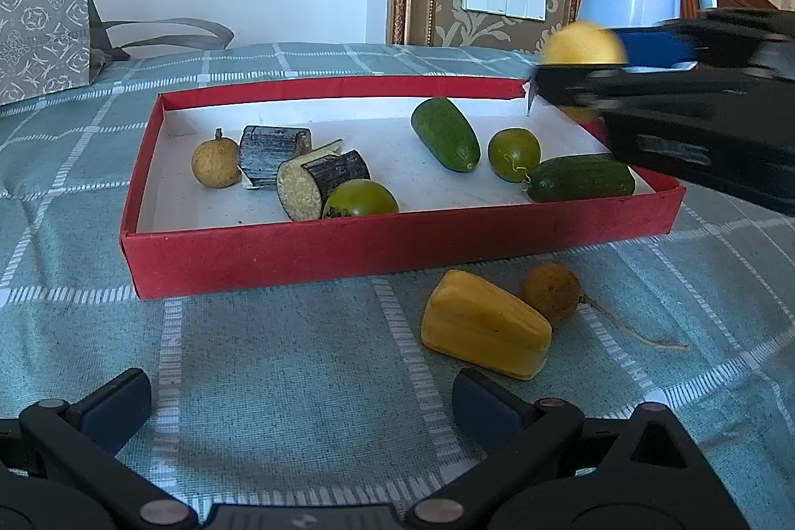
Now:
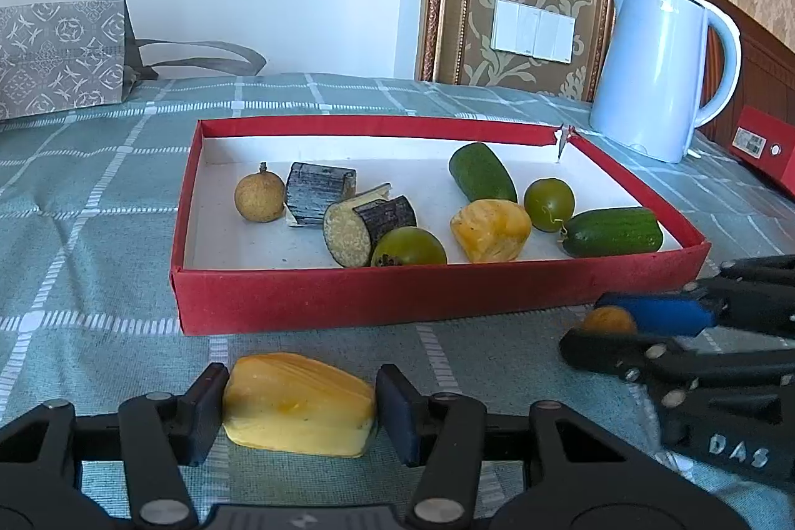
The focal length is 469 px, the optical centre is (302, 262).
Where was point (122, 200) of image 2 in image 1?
[86, 177]
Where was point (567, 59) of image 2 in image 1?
[542, 17]
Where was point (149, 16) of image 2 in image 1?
out of view
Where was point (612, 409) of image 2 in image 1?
[579, 358]
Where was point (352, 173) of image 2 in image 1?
[304, 132]
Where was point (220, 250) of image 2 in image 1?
[178, 217]
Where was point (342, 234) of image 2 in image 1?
[294, 192]
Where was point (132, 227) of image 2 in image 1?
[95, 202]
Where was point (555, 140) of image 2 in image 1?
[523, 93]
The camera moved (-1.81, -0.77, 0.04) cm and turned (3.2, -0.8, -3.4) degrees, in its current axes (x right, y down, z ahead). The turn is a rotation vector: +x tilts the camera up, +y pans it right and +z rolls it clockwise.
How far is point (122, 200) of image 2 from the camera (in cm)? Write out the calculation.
Same point in image 1: (86, 177)
Lens distortion: too large to triangulate
Depth by eye ≈ 28.8 cm
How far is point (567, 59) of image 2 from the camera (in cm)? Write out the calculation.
Same point in image 1: (542, 17)
Lens distortion: too large to triangulate
Depth by eye ≈ 69.7 cm
